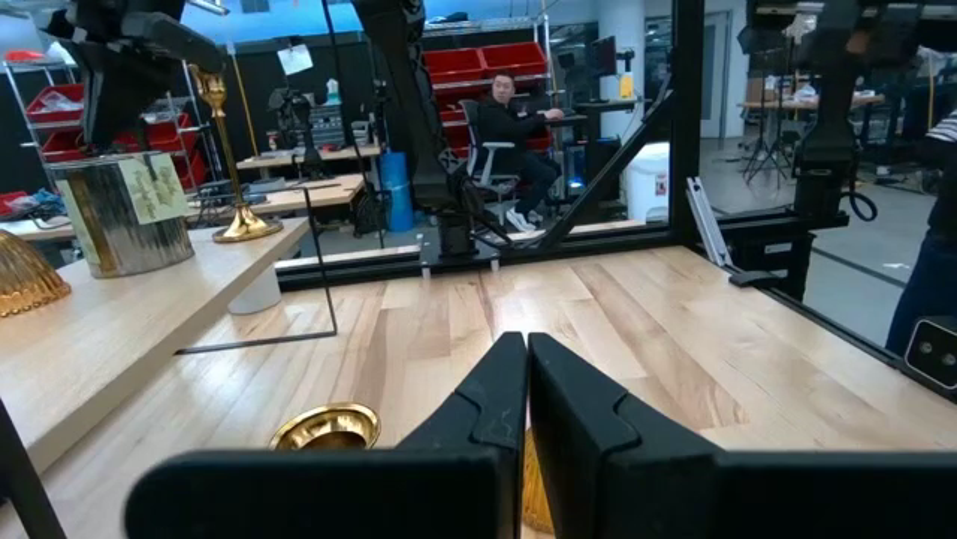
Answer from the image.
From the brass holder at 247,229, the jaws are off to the right as seen in the photo.
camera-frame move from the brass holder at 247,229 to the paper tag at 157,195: 1.3 inches to the left, 0.8 inches up and 3.3 inches back
